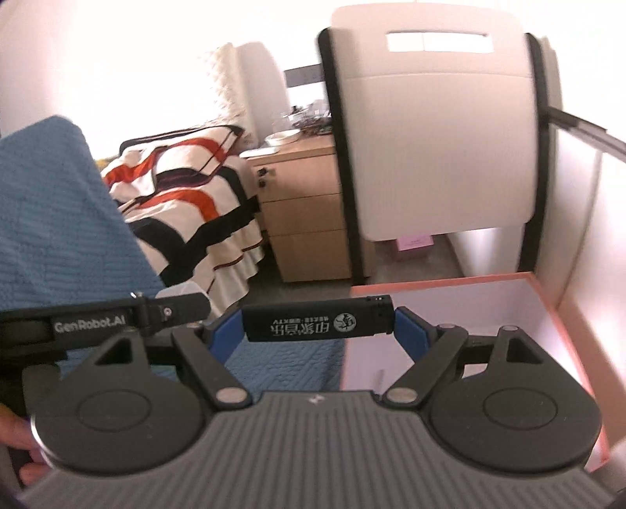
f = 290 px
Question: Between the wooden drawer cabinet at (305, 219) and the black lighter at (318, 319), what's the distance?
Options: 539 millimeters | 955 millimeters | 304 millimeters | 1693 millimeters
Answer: 955 millimeters

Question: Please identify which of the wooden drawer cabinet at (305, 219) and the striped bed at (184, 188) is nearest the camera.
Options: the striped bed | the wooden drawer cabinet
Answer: the striped bed

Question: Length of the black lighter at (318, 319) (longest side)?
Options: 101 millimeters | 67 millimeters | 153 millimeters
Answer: 67 millimeters

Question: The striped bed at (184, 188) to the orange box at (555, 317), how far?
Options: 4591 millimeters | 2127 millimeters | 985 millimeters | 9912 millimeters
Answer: 985 millimeters

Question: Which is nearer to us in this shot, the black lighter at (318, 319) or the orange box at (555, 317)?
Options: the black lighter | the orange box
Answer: the black lighter

